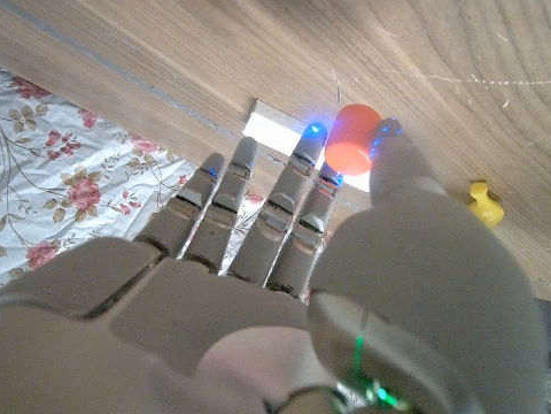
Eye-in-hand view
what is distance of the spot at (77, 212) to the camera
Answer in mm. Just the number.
498

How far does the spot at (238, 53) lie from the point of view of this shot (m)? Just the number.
0.222

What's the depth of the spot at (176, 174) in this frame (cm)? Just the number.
58.9

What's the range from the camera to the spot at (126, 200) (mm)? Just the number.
540

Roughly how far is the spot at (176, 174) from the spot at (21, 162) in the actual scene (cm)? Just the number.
26.9

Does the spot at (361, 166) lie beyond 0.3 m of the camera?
no

